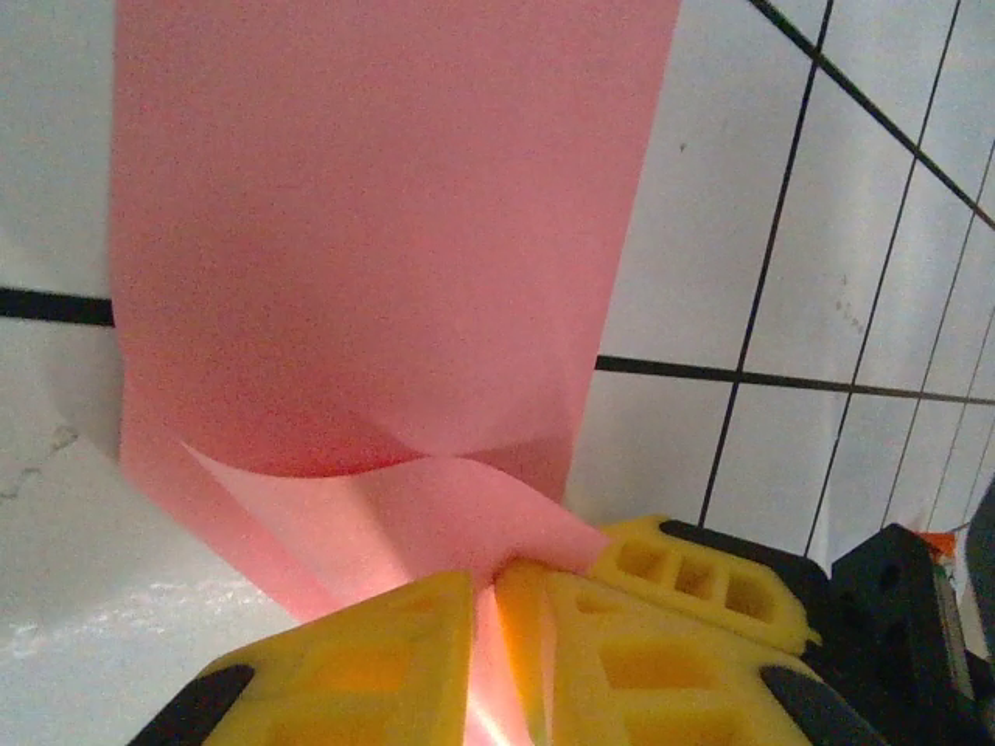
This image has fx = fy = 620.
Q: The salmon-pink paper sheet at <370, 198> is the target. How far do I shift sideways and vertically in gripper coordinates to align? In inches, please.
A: The sideways and vertical offset from the gripper's axis to the salmon-pink paper sheet at <370, 198> is 0.9 in left and 2.1 in up.
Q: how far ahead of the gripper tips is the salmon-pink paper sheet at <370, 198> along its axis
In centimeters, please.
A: About 3.9 cm along the axis.
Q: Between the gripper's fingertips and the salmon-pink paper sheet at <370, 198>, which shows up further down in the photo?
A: The gripper's fingertips are further down in the photo.
